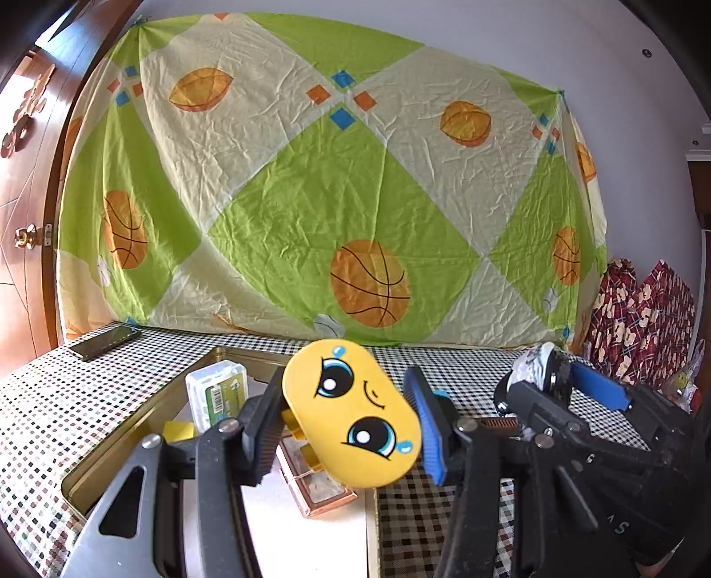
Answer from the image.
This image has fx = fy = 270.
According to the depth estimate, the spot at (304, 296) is 0.487 m from the camera.
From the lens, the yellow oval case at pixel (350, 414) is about 0.089 m away.
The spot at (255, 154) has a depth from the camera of 0.409 m.
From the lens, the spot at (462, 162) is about 0.467 m away.
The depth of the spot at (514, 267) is 0.527 m.
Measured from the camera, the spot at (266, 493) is 0.166 m away.
